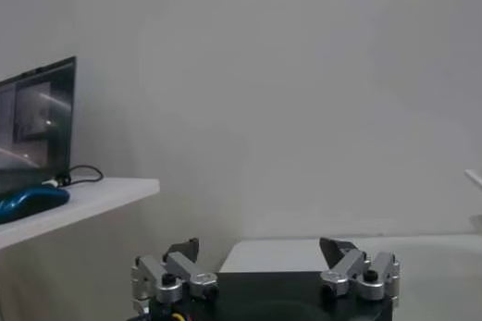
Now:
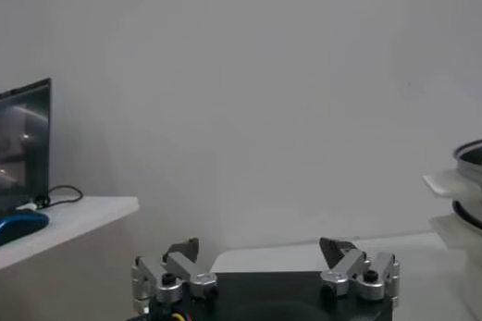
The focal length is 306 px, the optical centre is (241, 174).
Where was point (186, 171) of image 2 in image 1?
[206, 157]
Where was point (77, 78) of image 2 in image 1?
[101, 58]
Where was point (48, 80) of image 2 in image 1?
[73, 59]
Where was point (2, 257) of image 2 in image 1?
[23, 230]
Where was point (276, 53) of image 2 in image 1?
[306, 37]
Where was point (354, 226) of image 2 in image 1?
[379, 222]
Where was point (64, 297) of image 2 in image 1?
[80, 277]
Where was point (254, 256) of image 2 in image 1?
[273, 247]
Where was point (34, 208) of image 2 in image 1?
[55, 185]
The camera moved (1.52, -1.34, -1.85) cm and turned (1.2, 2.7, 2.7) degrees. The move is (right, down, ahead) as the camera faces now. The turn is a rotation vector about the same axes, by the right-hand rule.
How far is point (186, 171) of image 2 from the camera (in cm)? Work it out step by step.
Same point in image 1: (206, 157)
Lens distortion: small
Corrected for the turn = (206, 157) rotated by (-1.2, -2.7, -2.7) degrees = (191, 165)
Parallax in y = 165 - 171 = -6 px, too small to triangulate
Estimated depth ≈ 74.4 cm
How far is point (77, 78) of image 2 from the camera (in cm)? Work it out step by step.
Same point in image 1: (101, 58)
Lens distortion: small
Corrected for the turn = (101, 58) rotated by (-1.2, -2.7, -2.7) degrees = (79, 70)
Parallax in y = 70 - 78 = -8 px, too small to triangulate
Estimated depth ≈ 75.3 cm
